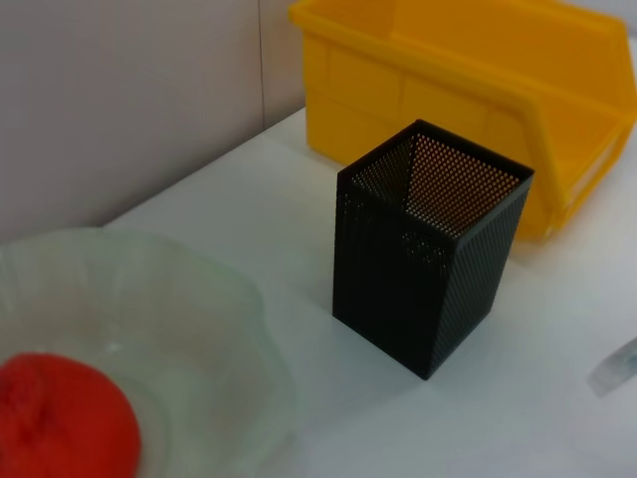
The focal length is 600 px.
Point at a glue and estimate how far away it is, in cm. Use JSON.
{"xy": [617, 369], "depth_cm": 34.4}
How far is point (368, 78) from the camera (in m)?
0.408
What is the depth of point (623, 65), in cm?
41.9
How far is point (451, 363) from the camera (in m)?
0.349
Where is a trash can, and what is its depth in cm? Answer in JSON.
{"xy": [478, 81], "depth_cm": 35.1}
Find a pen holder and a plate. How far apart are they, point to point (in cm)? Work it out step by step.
Pen holder: pixel (428, 270), depth ~ 28.9 cm
Plate: pixel (210, 330), depth ~ 33.3 cm
Gap in the image plane ~ 11.7 cm
Depth gap = 33.3 - 28.9 = 4.4 cm
Distance = sqrt(gap in the image plane**2 + depth gap**2) = sqrt(11.7**2 + 4.4**2) = 12.5 cm
